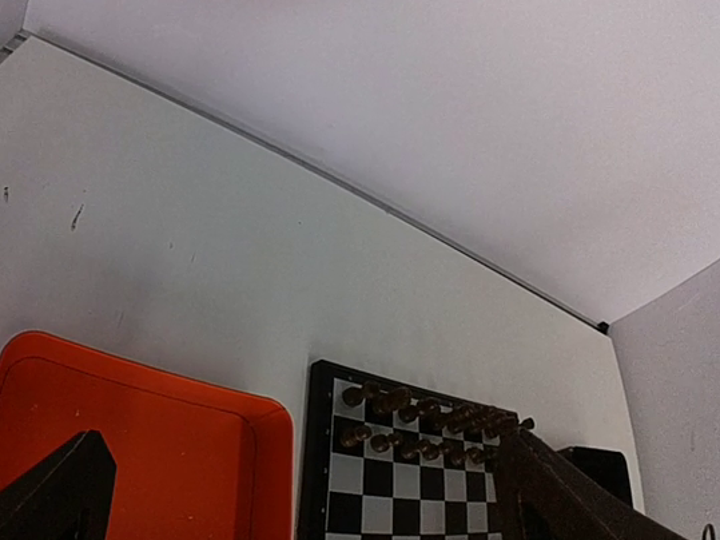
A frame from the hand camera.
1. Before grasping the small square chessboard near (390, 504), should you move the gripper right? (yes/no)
Yes
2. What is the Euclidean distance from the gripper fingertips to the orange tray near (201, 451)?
Looks like 9.0 inches.
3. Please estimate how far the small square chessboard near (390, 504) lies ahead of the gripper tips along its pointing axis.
5.3 inches more.
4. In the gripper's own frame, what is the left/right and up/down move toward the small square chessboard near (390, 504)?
Move the gripper 2.8 inches to the right and 9.9 inches down.
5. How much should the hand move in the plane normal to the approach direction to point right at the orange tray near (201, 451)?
Aligning the claw with the orange tray near (201, 451) in the gripper's frame takes 2.8 inches to the left and 6.8 inches down.
